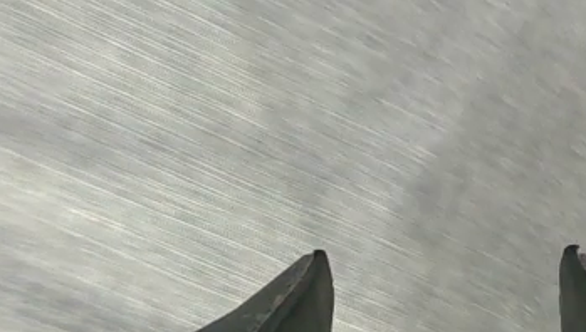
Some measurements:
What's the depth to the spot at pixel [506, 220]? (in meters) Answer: 0.197 m
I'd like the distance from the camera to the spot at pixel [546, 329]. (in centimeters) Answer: 20.0 cm
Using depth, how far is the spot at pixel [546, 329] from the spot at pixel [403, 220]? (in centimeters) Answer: 5.3 cm
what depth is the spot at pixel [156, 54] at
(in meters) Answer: 0.200 m
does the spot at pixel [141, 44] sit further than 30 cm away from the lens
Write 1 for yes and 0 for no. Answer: 0
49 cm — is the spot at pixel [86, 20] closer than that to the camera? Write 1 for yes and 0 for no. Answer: 1
